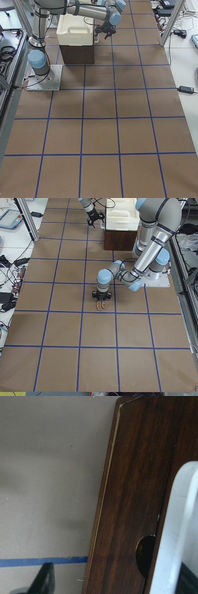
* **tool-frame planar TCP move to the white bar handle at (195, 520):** 54 millimeters right / 45 millimeters up
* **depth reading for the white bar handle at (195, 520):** 127 millimeters
